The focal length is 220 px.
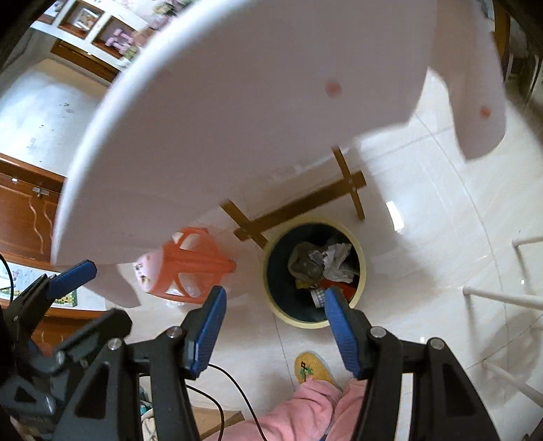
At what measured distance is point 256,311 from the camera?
71.4cm

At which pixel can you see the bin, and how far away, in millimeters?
[271,298], 456 millimeters

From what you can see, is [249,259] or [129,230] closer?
[129,230]

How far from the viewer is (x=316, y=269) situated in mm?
502

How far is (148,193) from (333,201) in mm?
587

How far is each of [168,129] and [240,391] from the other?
0.914m

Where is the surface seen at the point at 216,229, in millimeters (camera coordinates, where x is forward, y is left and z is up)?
(903, 237, -38)

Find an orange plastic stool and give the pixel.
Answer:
(190,263)

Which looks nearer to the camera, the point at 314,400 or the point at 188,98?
the point at 188,98

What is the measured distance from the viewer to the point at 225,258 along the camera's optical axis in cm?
80.5

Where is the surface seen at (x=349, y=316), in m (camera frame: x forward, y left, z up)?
(0.084, -0.035, -0.042)

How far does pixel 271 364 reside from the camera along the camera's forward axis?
63.0 cm

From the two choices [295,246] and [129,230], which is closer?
[129,230]

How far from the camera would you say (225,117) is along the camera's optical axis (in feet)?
0.420

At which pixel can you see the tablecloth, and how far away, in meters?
(239,109), 0.125 meters

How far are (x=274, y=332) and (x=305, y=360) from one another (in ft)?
0.489

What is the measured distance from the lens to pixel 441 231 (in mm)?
479

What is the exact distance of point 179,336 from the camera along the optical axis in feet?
0.237

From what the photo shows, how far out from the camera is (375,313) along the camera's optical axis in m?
0.521

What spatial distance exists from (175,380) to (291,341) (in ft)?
2.221
